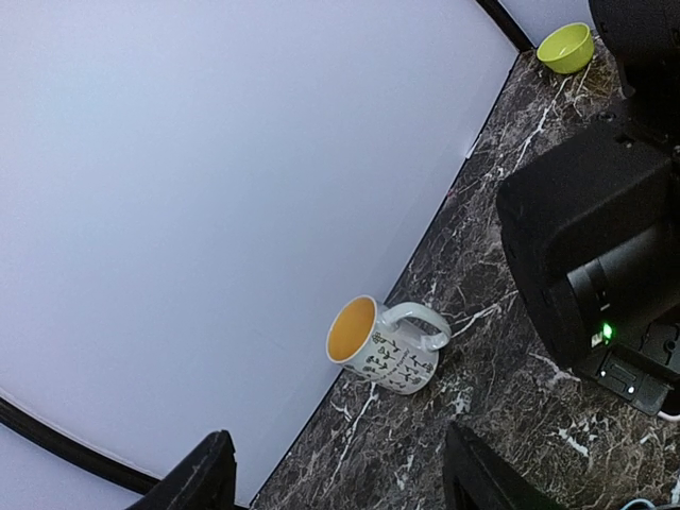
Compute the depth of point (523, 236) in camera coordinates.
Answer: It's roughly 9.7 cm from the lens.
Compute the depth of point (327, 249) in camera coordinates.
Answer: It's roughly 59.3 cm from the lens.
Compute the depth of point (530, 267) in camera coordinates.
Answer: It's roughly 10.3 cm from the lens.
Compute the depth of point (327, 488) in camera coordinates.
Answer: It's roughly 6.5 cm from the lens.
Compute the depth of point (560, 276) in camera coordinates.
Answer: It's roughly 8.8 cm from the lens.
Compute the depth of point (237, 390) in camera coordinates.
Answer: It's roughly 56.4 cm from the lens.
